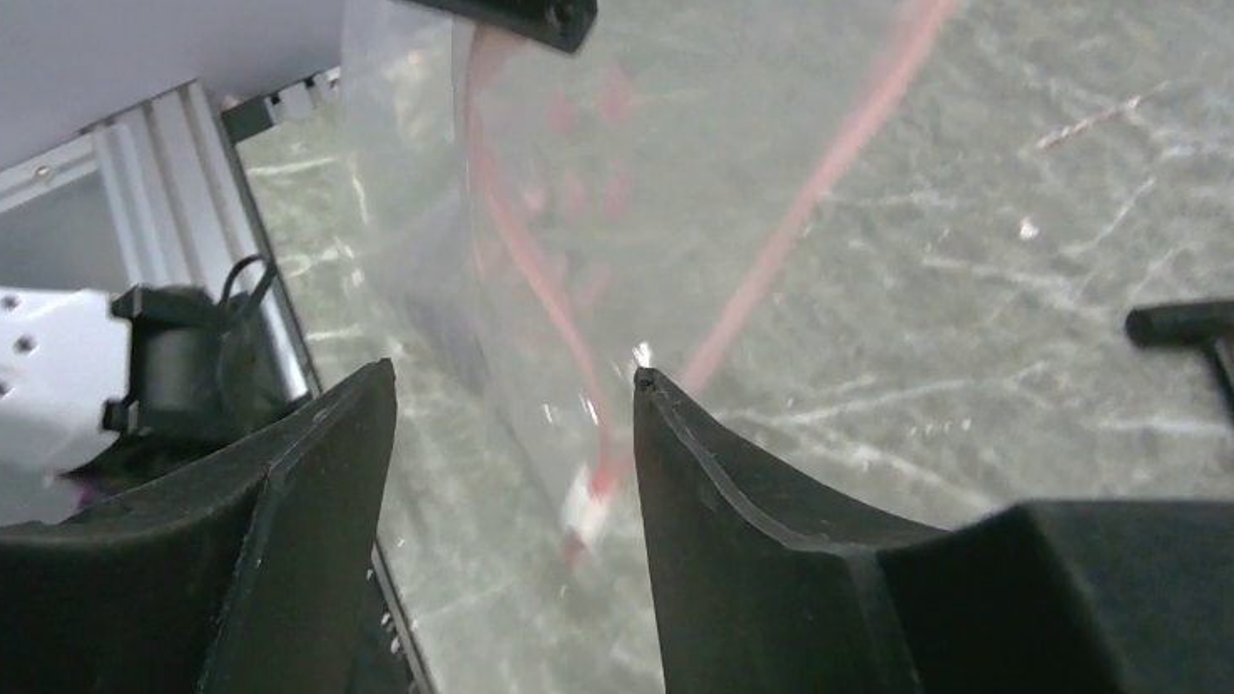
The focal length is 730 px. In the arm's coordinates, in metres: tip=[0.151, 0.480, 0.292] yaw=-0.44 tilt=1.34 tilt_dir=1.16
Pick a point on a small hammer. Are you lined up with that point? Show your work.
Small hammer: pixel (1191, 325)
Where the gripper would land if lowered vertically: (593, 550)
Offset right in the picture ~ 0.332 m
Offset up in the picture ~ 0.110 m
Picture right, in the arm's axes = (cos(yaw), sin(yaw)) = (cos(-0.44), sin(-0.44)) = (0.905, -0.426)
Picture up, in the arm's axes = (-sin(yaw), cos(yaw)) = (0.426, 0.905)
Move = offset right * picture right + offset up * picture up = 0.332 * (0.905, -0.426) + 0.110 * (0.426, 0.905) = (0.347, -0.042) m
New position = tip + move = (0.151, 0.480) + (0.347, -0.042) = (0.498, 0.438) m
Length of the move = sqrt(0.347**2 + (-0.042)**2) = 0.350 m
Lined up (within 0.02 m)? 0.350 >= 0.02, so no
